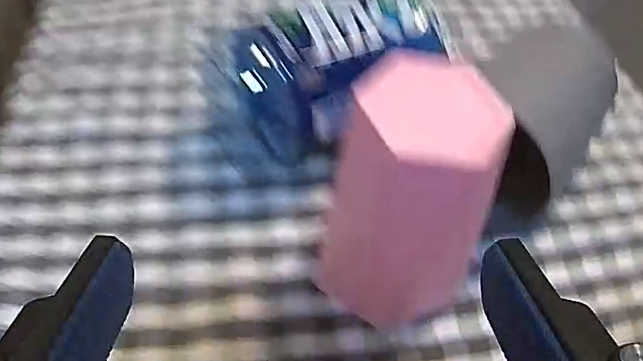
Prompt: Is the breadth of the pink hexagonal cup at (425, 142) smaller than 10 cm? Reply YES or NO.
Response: YES

